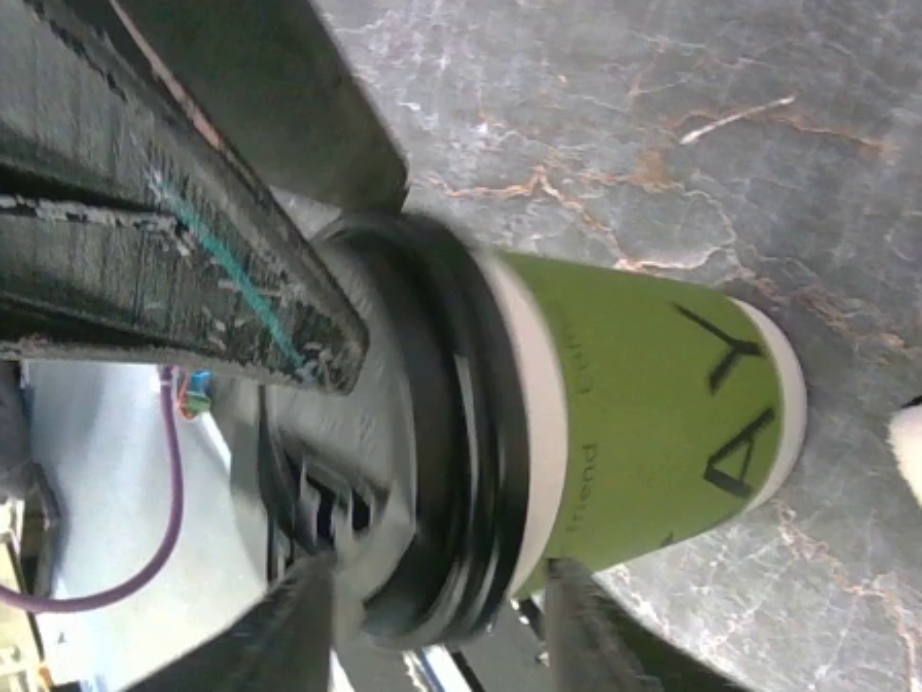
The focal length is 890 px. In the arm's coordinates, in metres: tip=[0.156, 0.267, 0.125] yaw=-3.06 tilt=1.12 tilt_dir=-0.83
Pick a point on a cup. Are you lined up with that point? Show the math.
Cup: at (569, 421)
Spot straight below the gripper: (449, 572)
Offset right in the picture: about 0.008 m
Offset up in the picture: about 0.025 m
Picture right, in the arm's axes = (cos(yaw), sin(yaw)) = (cos(-3.06), sin(-3.06)) = (-0.997, -0.082)
Picture up, in the arm's axes = (-sin(yaw), cos(yaw)) = (0.082, -0.997)
Move = offset right * picture right + offset up * picture up = 0.008 * (-0.997, -0.082) + 0.025 * (0.082, -0.997) = (-0.006, -0.026) m
Goal = tip + move = (0.156, 0.267) + (-0.006, -0.026) = (0.150, 0.241) m
Distance to move = sqrt((-0.006)^2 + (-0.026)^2) = 0.027 m
Lined up (within 0.02 m)? 0.027 >= 0.02, so no
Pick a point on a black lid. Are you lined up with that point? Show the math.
Black lid: at (381, 470)
Spot straight below the gripper: (449, 572)
Offset right in the picture: about -0.011 m
Offset up in the picture: about 0.017 m
Picture right, in the arm's axes = (cos(yaw), sin(yaw)) = (cos(-3.06), sin(-3.06)) = (-0.997, -0.082)
Picture up, in the arm's axes = (-sin(yaw), cos(yaw)) = (0.082, -0.997)
Move = offset right * picture right + offset up * picture up = -0.011 * (-0.997, -0.082) + 0.017 * (0.082, -0.997) = (0.012, -0.016) m
Goal = tip + move = (0.156, 0.267) + (0.012, -0.016) = (0.168, 0.251) m
Distance to move = sqrt(0.012^2 + (-0.016)^2) = 0.02000 m
Lined up (within 0.02 m)? 0.02000 >= 0.02, so no
